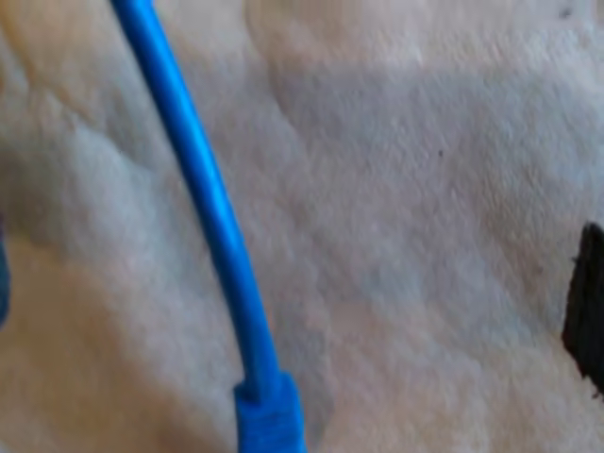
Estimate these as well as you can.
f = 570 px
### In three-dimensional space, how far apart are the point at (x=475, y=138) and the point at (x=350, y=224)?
3.2 cm.

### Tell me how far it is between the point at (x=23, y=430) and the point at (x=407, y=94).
11.4 cm.

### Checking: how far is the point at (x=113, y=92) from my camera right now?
11.8 cm.

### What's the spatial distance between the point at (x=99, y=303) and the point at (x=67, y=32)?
5.7 cm.

